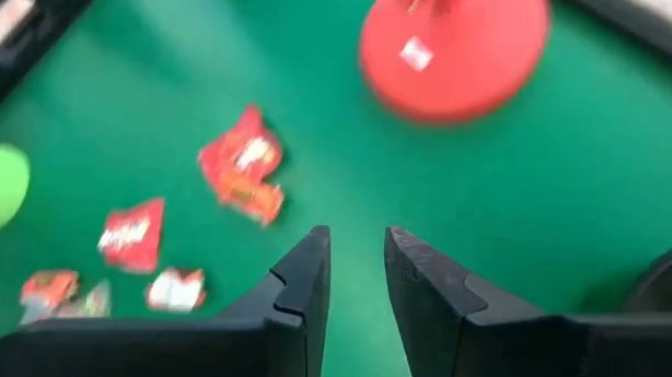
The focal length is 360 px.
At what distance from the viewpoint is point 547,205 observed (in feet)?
0.850

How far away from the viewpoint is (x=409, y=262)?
0.080m

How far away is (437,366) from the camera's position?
0.228 feet

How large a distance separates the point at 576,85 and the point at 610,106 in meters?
0.028

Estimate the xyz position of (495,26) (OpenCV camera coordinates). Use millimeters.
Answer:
(122, -124, 271)

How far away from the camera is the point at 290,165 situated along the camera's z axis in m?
0.338

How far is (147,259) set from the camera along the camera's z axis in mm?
365

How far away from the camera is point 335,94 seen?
13.33 inches

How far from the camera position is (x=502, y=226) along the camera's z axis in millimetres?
266

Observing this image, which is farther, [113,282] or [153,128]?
[153,128]

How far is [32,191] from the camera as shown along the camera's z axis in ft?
1.509

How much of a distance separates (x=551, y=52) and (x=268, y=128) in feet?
0.830

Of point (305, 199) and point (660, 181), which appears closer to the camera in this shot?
point (660, 181)

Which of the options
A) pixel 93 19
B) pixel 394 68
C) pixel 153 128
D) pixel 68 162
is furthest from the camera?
pixel 93 19

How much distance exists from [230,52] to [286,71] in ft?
0.264

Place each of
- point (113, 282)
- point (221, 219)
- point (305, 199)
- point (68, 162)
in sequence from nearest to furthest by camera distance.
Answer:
point (305, 199), point (221, 219), point (113, 282), point (68, 162)

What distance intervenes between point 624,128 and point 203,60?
0.404 meters

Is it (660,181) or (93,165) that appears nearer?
(660,181)

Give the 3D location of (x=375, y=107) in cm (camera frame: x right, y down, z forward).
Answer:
(3.6, -7.3, 32.2)

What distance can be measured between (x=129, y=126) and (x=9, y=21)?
1.254 ft

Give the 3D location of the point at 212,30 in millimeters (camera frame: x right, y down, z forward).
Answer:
(-144, -186, 412)

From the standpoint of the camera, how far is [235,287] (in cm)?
32.9

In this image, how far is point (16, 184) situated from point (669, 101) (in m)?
0.677
